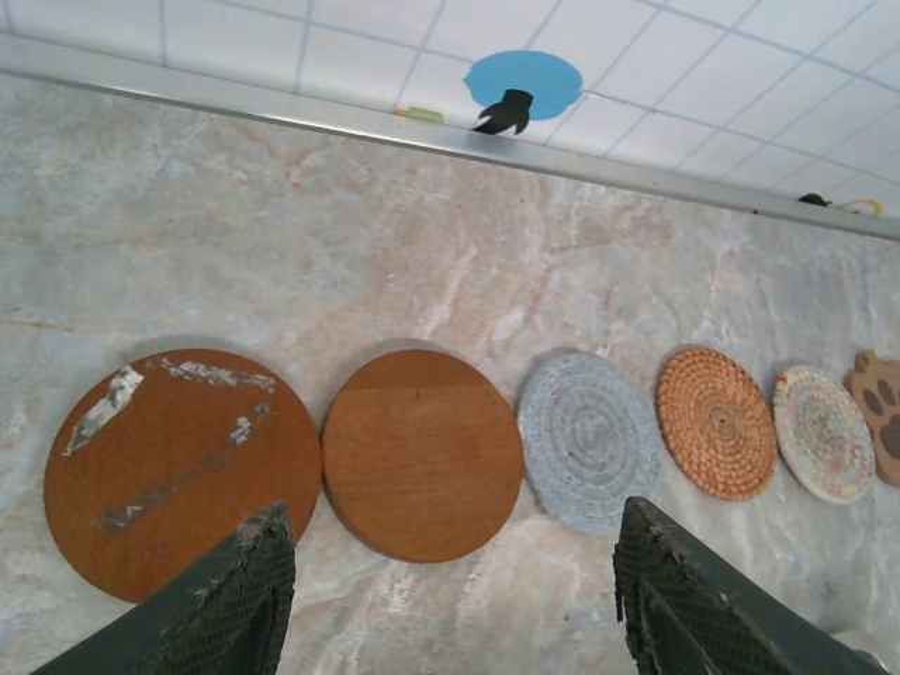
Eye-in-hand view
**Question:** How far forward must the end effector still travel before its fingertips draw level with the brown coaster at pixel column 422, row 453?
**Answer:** approximately 15.3 cm

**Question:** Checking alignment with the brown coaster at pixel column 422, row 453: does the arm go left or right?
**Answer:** left

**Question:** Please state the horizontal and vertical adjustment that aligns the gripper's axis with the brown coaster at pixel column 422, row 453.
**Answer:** 1.5 cm left; 10.7 cm down

